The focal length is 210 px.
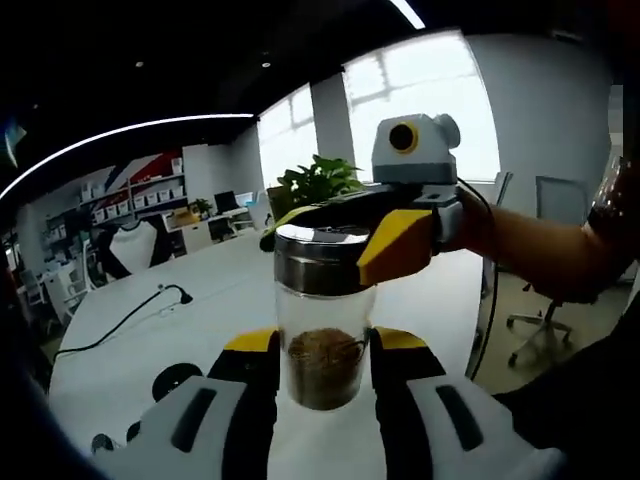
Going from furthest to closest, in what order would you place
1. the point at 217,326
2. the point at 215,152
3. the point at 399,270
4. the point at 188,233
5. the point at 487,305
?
the point at 215,152
the point at 188,233
the point at 487,305
the point at 217,326
the point at 399,270

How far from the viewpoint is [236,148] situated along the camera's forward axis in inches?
181.24

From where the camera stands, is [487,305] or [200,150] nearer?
[487,305]

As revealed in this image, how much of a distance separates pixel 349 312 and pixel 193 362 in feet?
1.105

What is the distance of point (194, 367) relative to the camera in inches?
4.74

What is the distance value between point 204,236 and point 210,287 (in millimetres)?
2364

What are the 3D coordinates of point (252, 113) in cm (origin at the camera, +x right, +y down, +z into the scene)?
(-147.9, -249.0, 347.3)

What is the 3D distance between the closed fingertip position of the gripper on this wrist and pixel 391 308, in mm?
286

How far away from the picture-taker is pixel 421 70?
63.47 inches

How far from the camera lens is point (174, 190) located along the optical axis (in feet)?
12.478

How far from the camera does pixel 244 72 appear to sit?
2.267 m

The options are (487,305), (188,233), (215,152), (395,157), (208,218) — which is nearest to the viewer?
(395,157)

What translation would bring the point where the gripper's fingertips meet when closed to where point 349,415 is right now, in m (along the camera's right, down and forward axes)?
(0.028, 0.148, 0.049)

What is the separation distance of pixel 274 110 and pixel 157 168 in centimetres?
304.8

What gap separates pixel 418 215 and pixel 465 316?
32.1 cm

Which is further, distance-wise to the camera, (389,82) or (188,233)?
(188,233)

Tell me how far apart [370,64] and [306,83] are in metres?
1.124

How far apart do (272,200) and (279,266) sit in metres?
0.995

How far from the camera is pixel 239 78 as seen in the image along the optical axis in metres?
2.392

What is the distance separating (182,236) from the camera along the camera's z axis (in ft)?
7.545

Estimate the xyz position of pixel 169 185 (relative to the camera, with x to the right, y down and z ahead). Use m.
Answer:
(-3.639, -1.226, 3.759)

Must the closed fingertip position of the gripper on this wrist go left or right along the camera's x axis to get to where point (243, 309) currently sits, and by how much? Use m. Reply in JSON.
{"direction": "left", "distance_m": 0.182}

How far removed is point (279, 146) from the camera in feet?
11.745

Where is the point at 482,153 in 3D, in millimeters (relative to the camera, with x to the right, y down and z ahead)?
(1559, -851, 1551)

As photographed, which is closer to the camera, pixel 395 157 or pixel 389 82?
pixel 395 157

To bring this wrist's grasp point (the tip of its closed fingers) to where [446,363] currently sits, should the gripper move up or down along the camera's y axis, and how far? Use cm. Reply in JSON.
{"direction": "down", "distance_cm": 11.8}

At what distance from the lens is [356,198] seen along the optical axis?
6.06 inches
